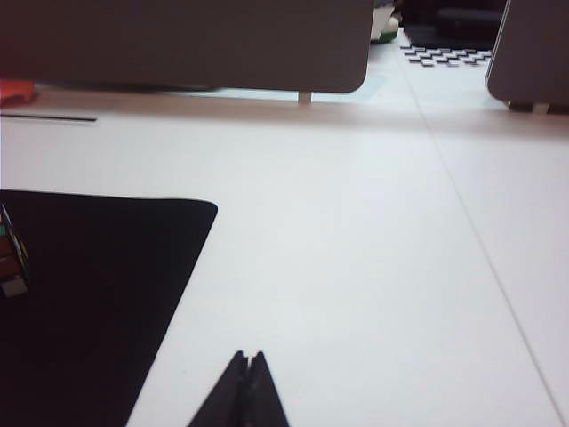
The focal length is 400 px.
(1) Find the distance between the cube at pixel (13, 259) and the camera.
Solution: About 31.0 centimeters from the camera.
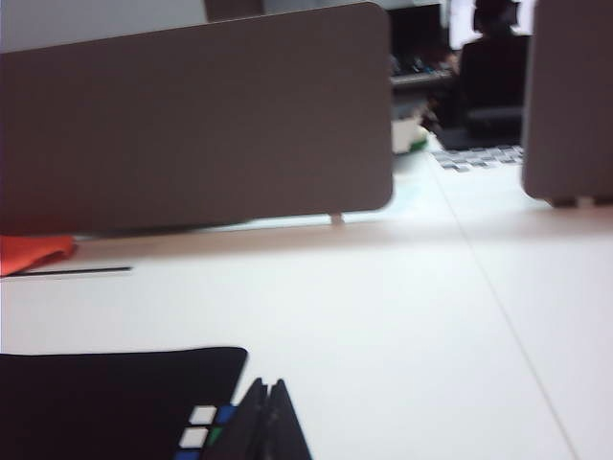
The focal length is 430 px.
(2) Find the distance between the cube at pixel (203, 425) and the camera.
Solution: About 29.9 centimeters from the camera.
